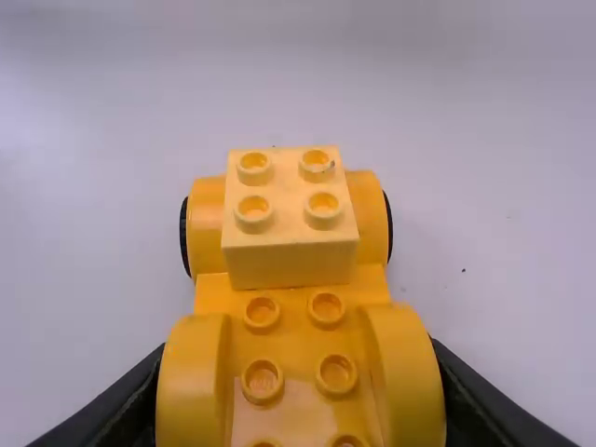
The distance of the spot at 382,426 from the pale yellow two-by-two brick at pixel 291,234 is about 43 millimeters.
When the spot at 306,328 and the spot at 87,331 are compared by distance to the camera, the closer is the spot at 306,328.
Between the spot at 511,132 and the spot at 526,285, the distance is 90 millimeters.
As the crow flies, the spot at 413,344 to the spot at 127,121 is 170 millimeters.
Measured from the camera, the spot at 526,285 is 121 millimeters away.
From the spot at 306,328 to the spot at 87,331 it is 70 millimeters.
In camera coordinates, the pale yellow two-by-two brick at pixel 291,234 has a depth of 82 millimeters.
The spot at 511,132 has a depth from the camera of 176 millimeters.
